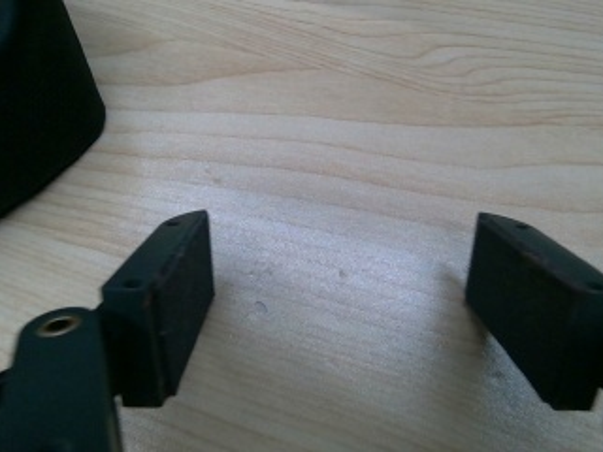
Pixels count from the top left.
depth from camera for pixel (323,157)
Use metres. Number only. -> 0.124
Say how far pixel (323,157) is from pixel (106,108). Use metres. Number only. -> 0.073
Say which is more distant from the camera: pixel (406,240) or pixel (168,304). -> pixel (406,240)
what is distance of pixel (106,108) to the camera
Use metres. Number only. -> 0.134
Estimate the camera's range to pixel (485,151). Use metres. Number only. -> 0.125
How far back from the lens is pixel (289,196) in metres? Number only. -> 0.118
What's the depth of pixel (296,187) in this frame in metres? Number only. -> 0.119
